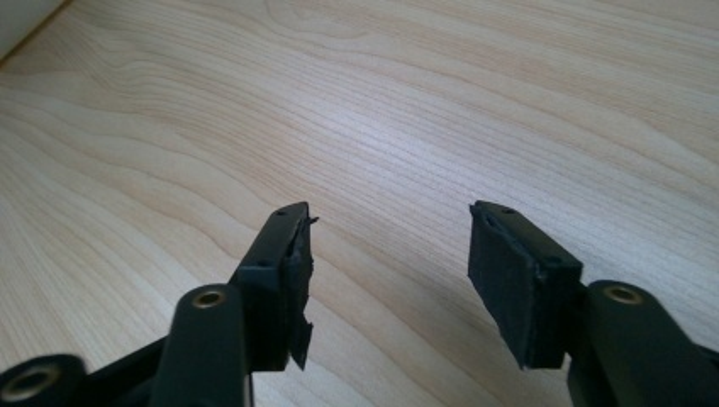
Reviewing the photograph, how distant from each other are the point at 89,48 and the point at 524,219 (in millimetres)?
295

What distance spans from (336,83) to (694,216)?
0.15m

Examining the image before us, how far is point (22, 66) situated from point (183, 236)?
21.6cm

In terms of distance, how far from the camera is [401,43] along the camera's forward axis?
0.18 metres

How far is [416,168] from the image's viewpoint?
15.3 centimetres

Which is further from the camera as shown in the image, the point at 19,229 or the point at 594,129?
the point at 19,229

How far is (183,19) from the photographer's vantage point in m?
0.23

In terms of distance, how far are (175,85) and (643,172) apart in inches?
9.00

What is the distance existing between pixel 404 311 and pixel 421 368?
0.02 m

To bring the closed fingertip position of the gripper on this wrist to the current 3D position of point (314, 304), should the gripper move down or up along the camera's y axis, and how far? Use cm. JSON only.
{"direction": "down", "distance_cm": 3.0}

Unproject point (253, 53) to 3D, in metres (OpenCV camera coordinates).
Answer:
(-0.058, -0.085, 0.205)

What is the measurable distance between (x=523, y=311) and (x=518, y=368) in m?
0.06

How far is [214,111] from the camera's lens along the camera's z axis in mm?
194

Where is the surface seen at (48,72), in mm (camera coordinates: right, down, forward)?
(-211, -90, 249)

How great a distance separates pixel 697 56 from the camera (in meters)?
0.14

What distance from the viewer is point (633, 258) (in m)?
0.12

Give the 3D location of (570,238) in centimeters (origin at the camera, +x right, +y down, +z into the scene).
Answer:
(7.5, 1.2, 12.8)

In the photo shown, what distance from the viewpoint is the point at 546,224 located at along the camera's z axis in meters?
0.13

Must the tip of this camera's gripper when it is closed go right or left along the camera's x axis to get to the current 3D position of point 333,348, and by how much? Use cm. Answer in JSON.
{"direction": "left", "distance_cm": 1.8}

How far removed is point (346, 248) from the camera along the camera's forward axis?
0.15 m

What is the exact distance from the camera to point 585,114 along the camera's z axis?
14.5 cm

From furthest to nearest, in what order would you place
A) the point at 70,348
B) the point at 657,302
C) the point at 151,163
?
the point at 151,163, the point at 70,348, the point at 657,302

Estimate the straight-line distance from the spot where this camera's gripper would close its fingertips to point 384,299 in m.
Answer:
0.04

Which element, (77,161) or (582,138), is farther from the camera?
(77,161)

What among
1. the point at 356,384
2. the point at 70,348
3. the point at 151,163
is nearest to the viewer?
the point at 356,384

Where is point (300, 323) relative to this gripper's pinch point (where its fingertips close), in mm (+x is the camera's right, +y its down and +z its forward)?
(-21, 18, -32)

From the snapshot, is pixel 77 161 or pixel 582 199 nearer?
pixel 582 199
